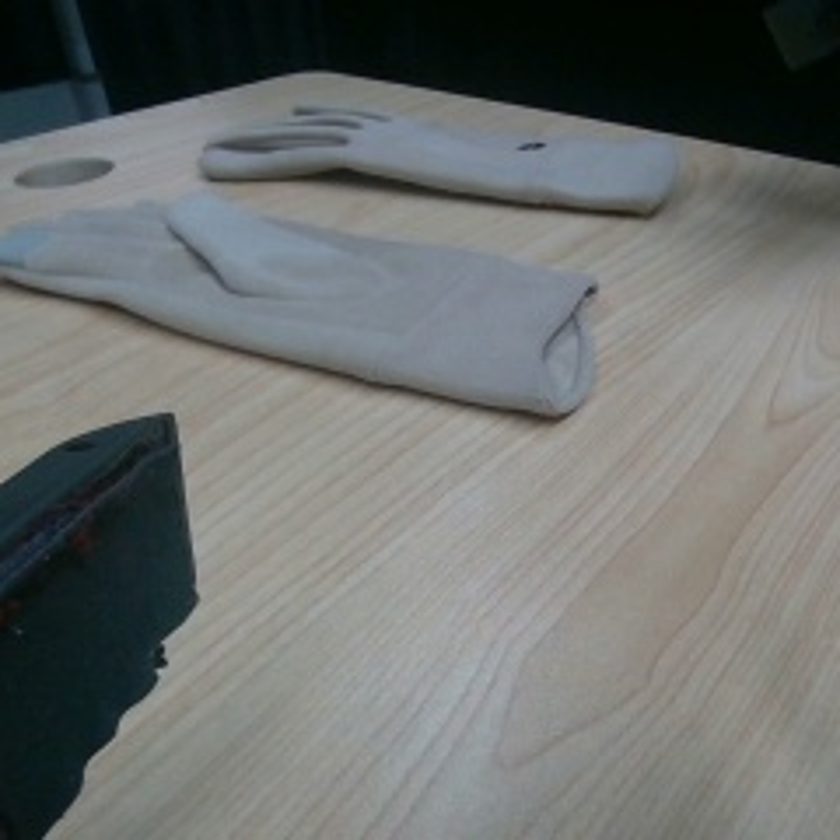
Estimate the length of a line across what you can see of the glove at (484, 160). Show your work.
Physical span ≈ 23.7 cm
Edge pixels: (217, 138), (673, 176)
Apparent span = √((673 - 217)² + (176 - 138)²) = 458 px
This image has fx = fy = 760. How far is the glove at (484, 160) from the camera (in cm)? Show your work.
Distance = focal length × physical span / apparent span = 760 × 23.7 / 458 = 39.3 cm
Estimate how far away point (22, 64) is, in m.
1.322
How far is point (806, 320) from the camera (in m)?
0.266
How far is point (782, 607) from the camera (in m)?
0.164
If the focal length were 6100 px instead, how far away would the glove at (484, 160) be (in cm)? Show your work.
Distance = focal length × physical span / apparent span = 6100 × 23.7 / 458 = 315.7 cm
